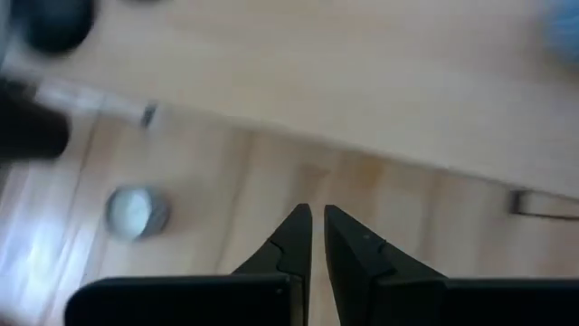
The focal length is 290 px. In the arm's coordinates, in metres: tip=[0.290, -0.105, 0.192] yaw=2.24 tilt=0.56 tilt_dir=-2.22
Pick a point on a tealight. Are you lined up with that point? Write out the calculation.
Tealight: pixel (136, 211)
Spot straight below the gripper: (333, 219)
Error right in the image ≈ -0.246 m
Error up in the image ≈ 0.011 m
Image right, in the arm's axes = (cos(yaw), sin(yaw)) = (cos(2.24), sin(2.24)) = (-0.620, 0.784)
Image up, in the arm's axes = (-sin(yaw), cos(yaw)) = (-0.784, -0.620)
Move = error right · image right + error up · image up = -0.246 · (-0.620, 0.784) + 0.011 · (-0.784, -0.620) = (0.144, -0.200) m
New position = tip + move = (0.290, -0.105) + (0.144, -0.200) = (0.434, -0.305) m
Distance to move = √(0.144² + (-0.200)²) = 0.246 m
Lined up (within 0.02 m)? 0.246 ≥ 0.02, so no
